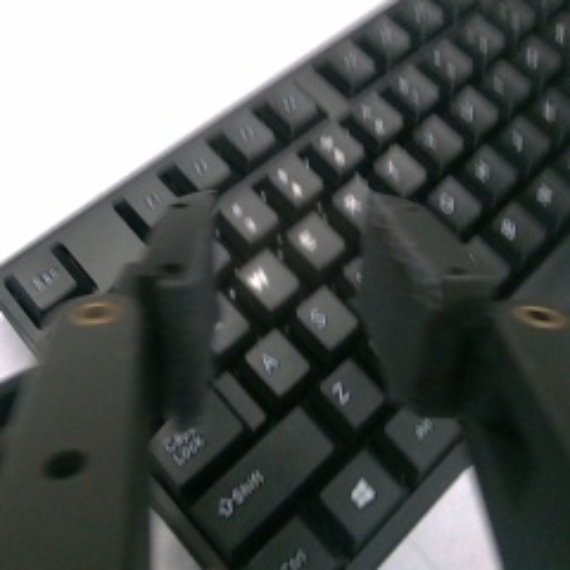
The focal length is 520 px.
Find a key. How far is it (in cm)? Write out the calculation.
Position in the image: (262, 483)
Endpoints: (209, 535), (317, 428)
Size in the image = √((317 - 209)² + (535 - 428)²) = 152 px
Physical size ≈ 3.7 cm
Distance = focal length × physical size / size in the image = 520 × 3.7 / 152 = 12.7 cm
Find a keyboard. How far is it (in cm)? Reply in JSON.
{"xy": [545, 115], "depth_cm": 17.5}
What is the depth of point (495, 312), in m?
0.078
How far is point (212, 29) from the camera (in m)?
0.208
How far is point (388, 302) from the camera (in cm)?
9.6
